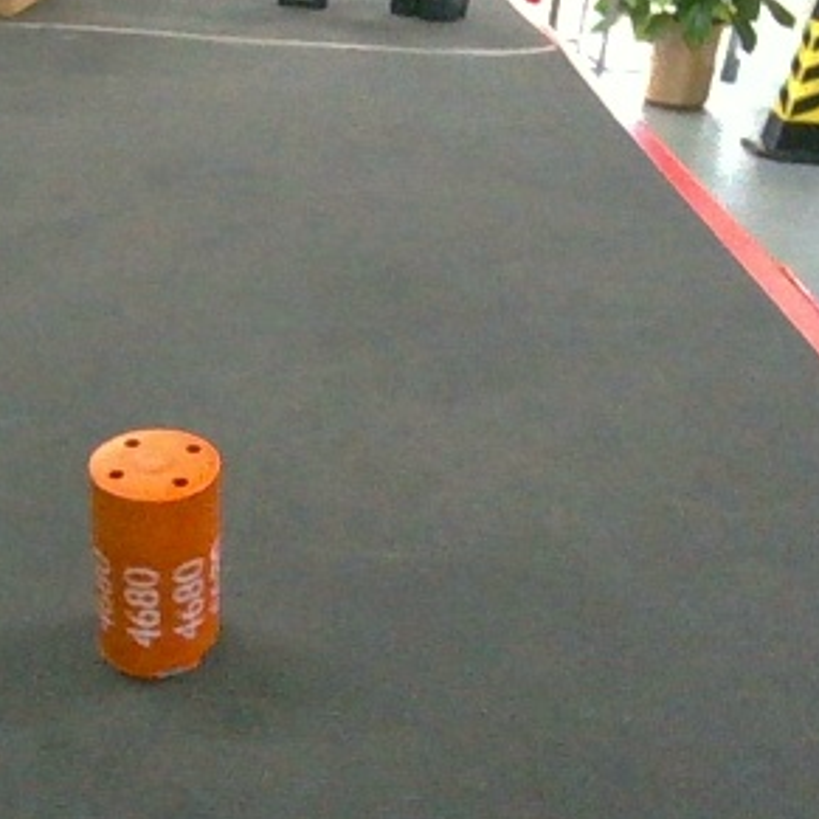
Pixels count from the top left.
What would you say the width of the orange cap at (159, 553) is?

Maybe 1.7 in.

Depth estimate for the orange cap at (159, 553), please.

14.5 in, roughly.

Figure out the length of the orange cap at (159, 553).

Maybe 3.4 in.

